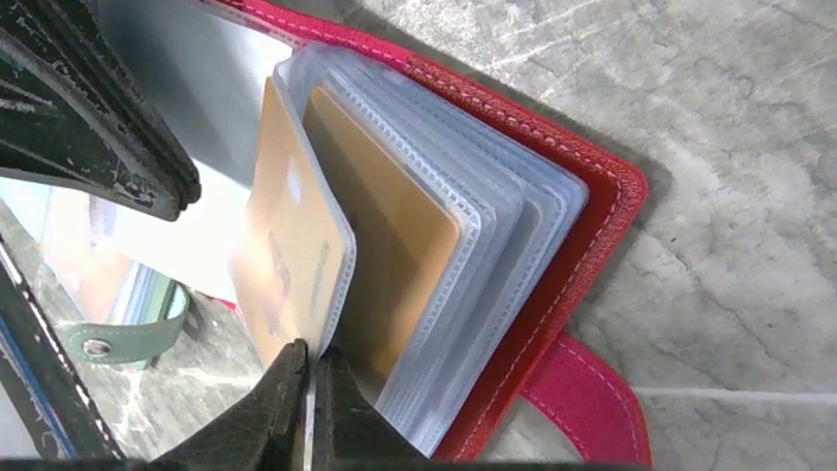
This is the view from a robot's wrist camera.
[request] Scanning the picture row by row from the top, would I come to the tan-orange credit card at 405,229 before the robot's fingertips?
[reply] Yes.
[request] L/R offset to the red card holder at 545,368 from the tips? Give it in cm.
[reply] Probably 5 cm to the right.
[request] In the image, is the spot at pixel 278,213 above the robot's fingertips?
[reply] Yes.
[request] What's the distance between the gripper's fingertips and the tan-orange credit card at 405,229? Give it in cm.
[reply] Close to 5 cm.
